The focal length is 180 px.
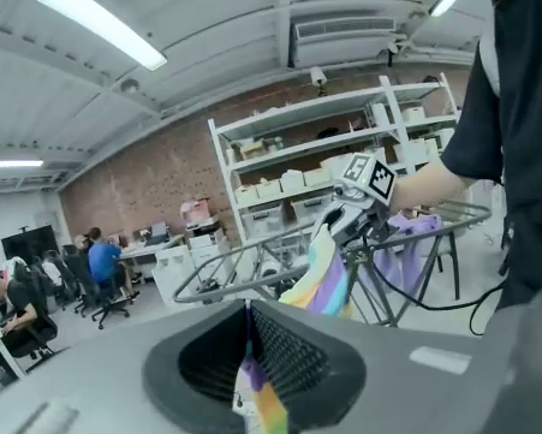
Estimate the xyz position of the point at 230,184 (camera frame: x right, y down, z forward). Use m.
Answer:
(-0.435, -0.351, 1.887)

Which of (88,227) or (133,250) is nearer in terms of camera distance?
(133,250)

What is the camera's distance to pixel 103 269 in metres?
1.78

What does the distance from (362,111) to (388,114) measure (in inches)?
14.42

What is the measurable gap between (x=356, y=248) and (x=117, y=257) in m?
2.96

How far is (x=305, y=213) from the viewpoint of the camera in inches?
75.07

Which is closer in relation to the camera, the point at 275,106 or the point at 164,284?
the point at 164,284

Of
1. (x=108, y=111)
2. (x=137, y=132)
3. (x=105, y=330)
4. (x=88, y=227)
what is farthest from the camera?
(x=88, y=227)

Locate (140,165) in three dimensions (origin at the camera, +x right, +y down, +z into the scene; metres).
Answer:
(-2.201, -0.883, 2.522)

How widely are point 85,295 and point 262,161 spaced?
276.0 centimetres

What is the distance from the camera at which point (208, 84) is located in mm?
2265

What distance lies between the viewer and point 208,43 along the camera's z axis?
58.55 inches

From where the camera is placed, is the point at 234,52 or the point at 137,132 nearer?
the point at 234,52

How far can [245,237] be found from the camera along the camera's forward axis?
199.9 cm

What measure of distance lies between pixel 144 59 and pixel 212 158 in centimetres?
156.3

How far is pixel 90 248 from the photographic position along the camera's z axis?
77.81 inches

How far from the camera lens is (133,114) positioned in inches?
86.42

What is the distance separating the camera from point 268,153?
1890 mm

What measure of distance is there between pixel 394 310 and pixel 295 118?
2228mm

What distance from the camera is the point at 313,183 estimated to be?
1837 mm

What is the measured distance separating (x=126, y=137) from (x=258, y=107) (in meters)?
2.30

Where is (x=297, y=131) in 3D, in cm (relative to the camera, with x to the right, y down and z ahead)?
(38.2, -116.5, 235.2)

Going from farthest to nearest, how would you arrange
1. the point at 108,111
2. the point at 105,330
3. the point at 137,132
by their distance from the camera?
1. the point at 137,132
2. the point at 108,111
3. the point at 105,330
